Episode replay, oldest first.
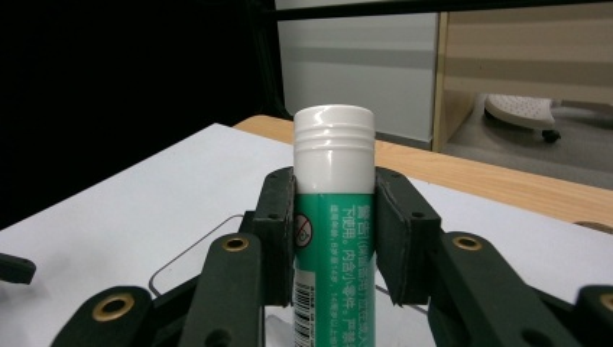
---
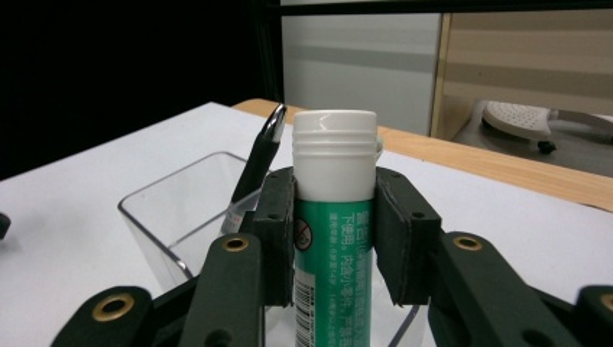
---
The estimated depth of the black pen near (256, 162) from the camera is 14.3 cm.
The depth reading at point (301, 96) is 186.2 cm.
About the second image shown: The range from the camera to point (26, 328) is 20.9 cm.
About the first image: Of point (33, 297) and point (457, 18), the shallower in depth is point (33, 297).
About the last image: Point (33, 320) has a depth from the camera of 21.3 cm.
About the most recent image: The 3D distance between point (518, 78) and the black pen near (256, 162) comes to 132.4 cm.
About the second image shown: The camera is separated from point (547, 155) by 137.8 cm.
